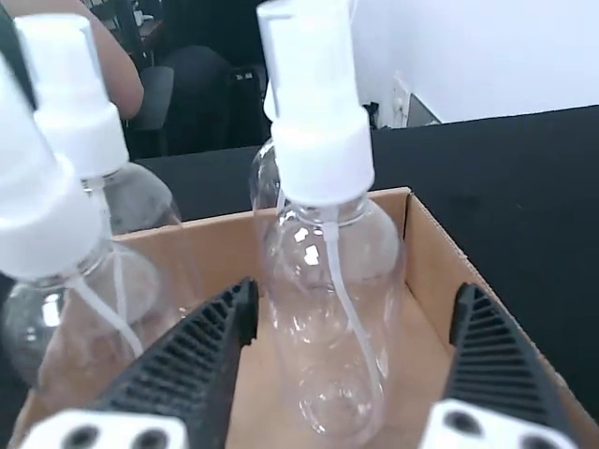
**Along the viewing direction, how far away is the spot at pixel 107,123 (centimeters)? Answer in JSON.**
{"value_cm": 12.0}

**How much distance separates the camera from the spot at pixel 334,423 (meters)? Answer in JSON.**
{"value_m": 0.165}

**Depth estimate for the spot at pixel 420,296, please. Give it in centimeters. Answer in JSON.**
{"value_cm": 20.5}

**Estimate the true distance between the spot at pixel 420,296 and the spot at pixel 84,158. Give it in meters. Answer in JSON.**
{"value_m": 0.157}

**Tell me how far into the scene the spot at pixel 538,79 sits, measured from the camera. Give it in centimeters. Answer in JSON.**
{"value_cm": 75.3}

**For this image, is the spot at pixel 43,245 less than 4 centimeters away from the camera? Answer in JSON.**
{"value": false}

